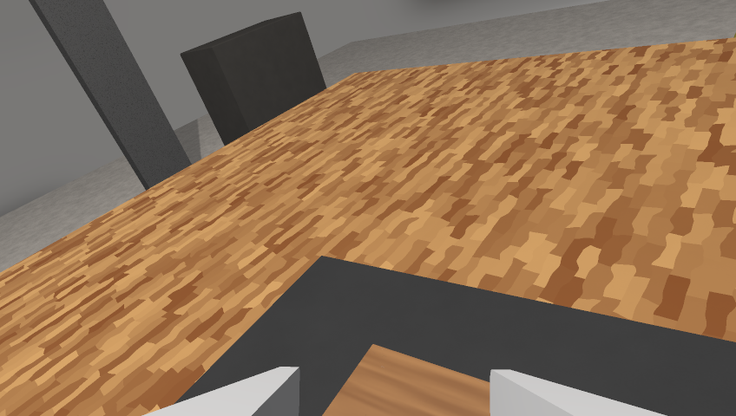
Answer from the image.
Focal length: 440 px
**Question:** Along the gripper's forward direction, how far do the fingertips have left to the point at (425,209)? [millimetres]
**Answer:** Close to 249 millimetres.

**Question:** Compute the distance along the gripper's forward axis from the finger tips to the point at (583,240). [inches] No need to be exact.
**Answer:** Looks like 6 inches.

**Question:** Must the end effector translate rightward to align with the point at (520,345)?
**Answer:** Yes

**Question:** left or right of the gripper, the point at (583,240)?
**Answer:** Pretty sure it's right.

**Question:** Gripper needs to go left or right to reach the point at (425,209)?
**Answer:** Easy: right.

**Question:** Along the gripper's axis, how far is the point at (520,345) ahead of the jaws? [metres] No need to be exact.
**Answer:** Around 0.10 metres to go.

